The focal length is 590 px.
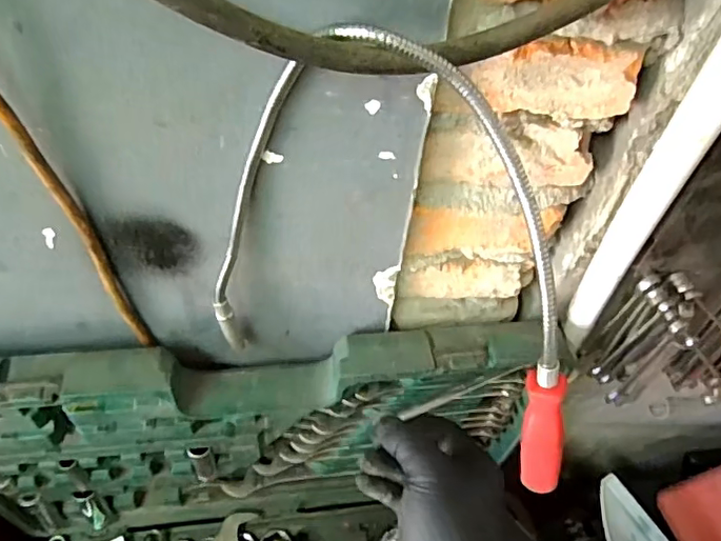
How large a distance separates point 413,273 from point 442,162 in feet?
0.38

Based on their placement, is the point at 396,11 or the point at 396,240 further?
the point at 396,240

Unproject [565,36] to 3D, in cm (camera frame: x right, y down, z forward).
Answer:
(10.8, -12.4, 31.3)

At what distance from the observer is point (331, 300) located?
47.4 cm

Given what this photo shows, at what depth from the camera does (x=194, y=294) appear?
0.45 meters

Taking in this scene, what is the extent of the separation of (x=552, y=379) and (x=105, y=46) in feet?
0.92

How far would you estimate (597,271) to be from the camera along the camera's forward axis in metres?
0.46

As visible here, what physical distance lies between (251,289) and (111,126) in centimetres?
16.9

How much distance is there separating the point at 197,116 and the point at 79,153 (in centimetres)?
7.3

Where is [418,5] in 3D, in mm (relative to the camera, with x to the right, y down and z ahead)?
(27, -122, 274)

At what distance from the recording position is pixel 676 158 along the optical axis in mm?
350

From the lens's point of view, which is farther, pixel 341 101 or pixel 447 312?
pixel 447 312

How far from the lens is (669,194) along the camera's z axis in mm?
371

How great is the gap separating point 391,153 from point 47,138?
188mm

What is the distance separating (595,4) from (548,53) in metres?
0.05

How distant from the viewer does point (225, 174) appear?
0.35 meters

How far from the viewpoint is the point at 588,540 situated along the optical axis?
0.78m

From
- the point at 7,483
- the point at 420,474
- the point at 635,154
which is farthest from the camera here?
the point at 7,483

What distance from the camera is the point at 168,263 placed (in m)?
0.42

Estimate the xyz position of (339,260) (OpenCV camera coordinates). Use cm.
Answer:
(-1.5, -0.7, 43.4)

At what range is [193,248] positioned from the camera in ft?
1.34

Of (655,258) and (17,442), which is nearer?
(655,258)

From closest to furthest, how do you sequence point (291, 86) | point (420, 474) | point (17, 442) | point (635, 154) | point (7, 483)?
point (291, 86) < point (635, 154) < point (420, 474) < point (17, 442) < point (7, 483)
